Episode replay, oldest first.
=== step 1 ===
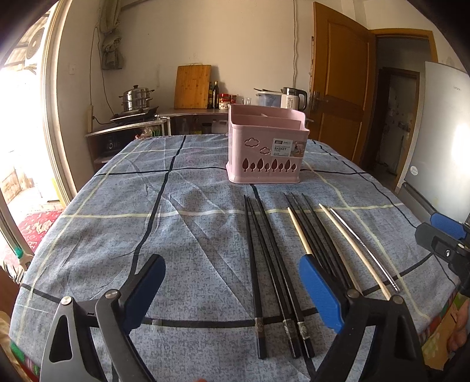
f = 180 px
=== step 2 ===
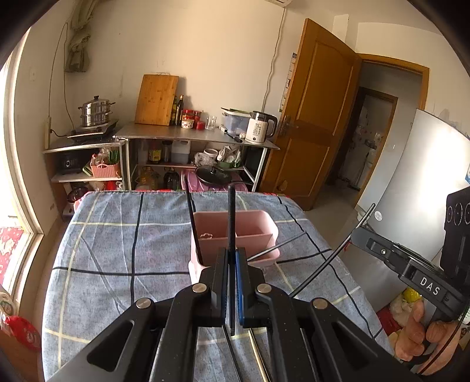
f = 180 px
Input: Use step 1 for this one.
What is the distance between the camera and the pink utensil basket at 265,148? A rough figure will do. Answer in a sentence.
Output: In camera coordinates, the pink utensil basket at 265,148 has a depth of 0.31 metres.
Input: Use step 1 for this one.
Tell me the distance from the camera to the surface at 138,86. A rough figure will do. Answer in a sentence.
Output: Seen from the camera, the surface at 138,86 lies at a depth of 1.27 metres.
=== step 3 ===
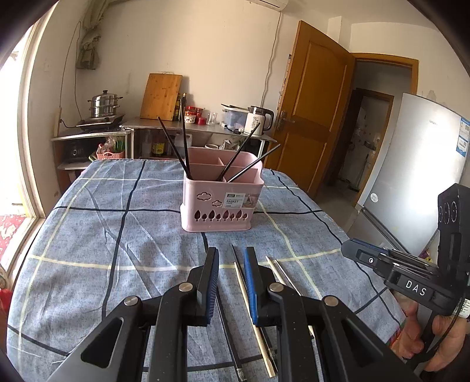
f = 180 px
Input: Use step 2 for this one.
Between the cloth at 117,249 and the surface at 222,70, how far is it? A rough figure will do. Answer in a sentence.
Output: A string stretched from the surface at 222,70 to the cloth at 117,249 would measure 1.56 metres.
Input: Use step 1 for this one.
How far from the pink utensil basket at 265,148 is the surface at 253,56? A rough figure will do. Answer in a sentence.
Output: The 3D distance between the surface at 253,56 and the pink utensil basket at 265,148 comes to 1.61 metres.
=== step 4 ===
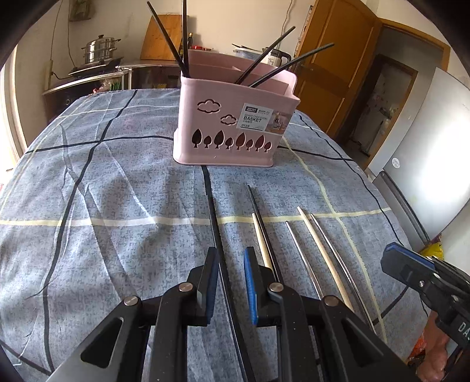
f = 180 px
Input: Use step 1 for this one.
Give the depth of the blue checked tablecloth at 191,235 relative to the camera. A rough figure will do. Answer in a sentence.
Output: Measured from the camera, the blue checked tablecloth at 191,235 is 0.22 metres away.
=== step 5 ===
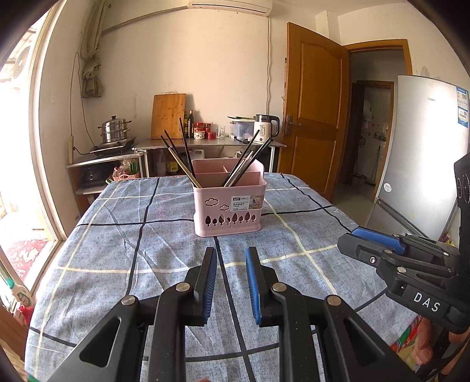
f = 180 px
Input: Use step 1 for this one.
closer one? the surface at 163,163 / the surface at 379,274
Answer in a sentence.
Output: Between the surface at 163,163 and the surface at 379,274, the lens is nearest to the surface at 379,274.
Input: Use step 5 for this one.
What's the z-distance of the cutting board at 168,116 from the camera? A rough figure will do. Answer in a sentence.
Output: The range from the camera to the cutting board at 168,116 is 1.43 metres.
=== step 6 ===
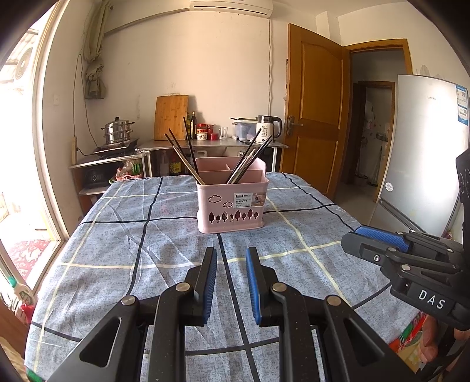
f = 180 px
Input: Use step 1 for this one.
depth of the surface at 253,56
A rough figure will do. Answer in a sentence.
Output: The camera sees the surface at 253,56 at a depth of 1.24 metres.
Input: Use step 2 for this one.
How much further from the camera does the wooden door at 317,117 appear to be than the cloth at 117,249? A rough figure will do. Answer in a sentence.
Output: Relative to the camera, the wooden door at 317,117 is deeper than the cloth at 117,249 by 1.00 metres.
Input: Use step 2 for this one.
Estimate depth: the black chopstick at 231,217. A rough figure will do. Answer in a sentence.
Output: The distance between the lens and the black chopstick at 231,217 is 0.12 metres.
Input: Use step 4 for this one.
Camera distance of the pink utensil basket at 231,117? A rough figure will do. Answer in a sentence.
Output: The distance from the camera to the pink utensil basket at 231,117 is 0.19 metres.
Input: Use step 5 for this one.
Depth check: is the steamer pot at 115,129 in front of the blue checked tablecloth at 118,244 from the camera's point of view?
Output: Nope.
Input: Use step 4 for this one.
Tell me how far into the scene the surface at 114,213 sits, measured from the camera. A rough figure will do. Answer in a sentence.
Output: Along the camera's viewing axis, the surface at 114,213 is 0.15 metres out.
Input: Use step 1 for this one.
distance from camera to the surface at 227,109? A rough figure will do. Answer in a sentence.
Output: From the lens, the surface at 227,109 is about 1.39 metres away.
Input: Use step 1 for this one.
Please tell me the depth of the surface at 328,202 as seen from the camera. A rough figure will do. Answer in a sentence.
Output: The surface at 328,202 appears at a camera distance of 0.29 metres.
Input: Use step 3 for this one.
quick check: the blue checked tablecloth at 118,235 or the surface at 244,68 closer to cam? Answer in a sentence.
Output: Of the blue checked tablecloth at 118,235 and the surface at 244,68, the one in front from the camera's view is the blue checked tablecloth at 118,235.
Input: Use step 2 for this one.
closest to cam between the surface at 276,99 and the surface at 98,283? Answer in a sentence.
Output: Of the two, the surface at 276,99 and the surface at 98,283, the one nearest the camera is the surface at 98,283.
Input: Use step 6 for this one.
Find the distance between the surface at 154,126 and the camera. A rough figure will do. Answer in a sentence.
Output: The surface at 154,126 is at a depth of 1.46 metres.
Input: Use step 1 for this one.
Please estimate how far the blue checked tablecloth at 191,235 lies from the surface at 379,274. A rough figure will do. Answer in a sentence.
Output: In the real scene, the blue checked tablecloth at 191,235 and the surface at 379,274 are separated by 0.25 metres, point to point.
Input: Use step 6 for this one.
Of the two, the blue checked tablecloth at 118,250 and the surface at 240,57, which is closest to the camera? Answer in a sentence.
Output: Between the blue checked tablecloth at 118,250 and the surface at 240,57, the one more in the foreground is the blue checked tablecloth at 118,250.
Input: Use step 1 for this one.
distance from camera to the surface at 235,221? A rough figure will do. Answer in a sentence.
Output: Along the camera's viewing axis, the surface at 235,221 is 0.24 metres out.
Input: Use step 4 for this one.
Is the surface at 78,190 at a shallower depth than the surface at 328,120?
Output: Yep.
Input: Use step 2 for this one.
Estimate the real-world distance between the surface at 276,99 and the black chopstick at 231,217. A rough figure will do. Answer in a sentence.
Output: The surface at 276,99 and the black chopstick at 231,217 are 1.80 metres apart.
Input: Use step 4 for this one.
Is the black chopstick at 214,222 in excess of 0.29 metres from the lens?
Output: Nope.
